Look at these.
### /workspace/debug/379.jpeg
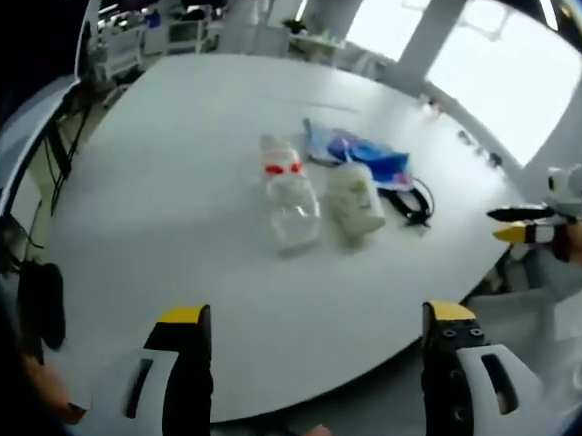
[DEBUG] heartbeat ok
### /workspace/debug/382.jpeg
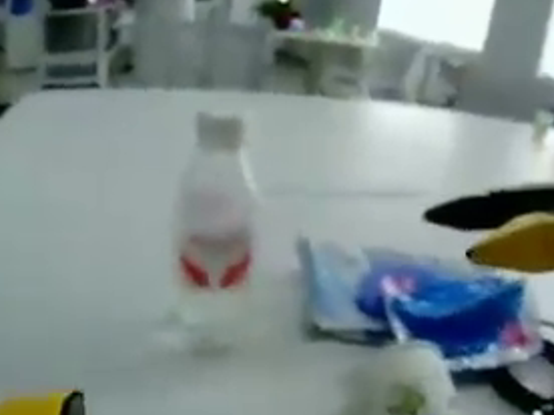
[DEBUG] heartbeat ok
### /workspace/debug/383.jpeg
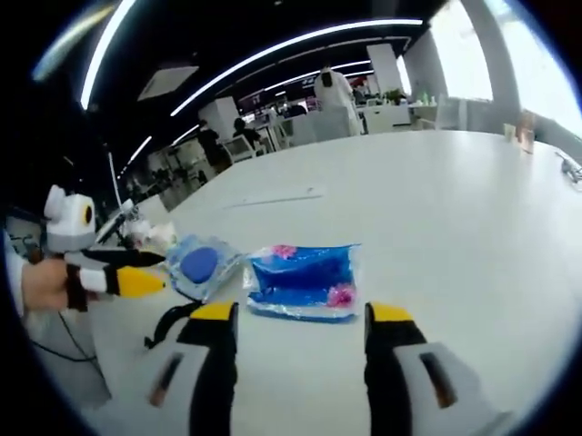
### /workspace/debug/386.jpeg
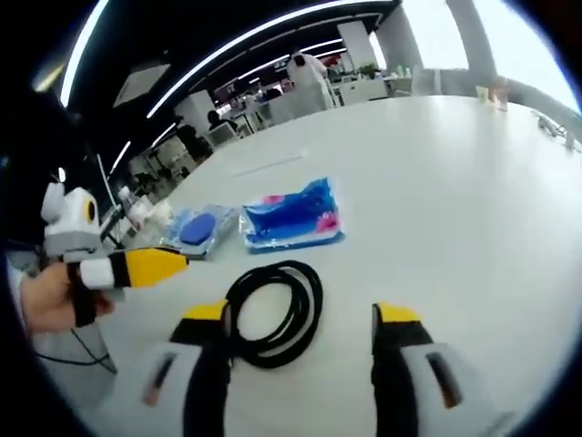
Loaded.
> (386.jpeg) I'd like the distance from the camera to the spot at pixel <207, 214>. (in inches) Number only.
14.2
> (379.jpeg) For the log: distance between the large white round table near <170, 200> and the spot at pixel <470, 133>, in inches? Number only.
106.2
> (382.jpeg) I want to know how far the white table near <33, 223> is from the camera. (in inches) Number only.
17.0
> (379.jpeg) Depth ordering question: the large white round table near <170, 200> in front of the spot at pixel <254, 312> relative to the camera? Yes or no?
No.
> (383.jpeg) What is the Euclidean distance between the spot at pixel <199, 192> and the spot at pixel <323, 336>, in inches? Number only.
35.5
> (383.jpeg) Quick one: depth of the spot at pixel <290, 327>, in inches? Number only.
7.2
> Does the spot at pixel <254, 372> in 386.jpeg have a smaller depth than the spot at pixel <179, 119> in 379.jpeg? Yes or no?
Yes.
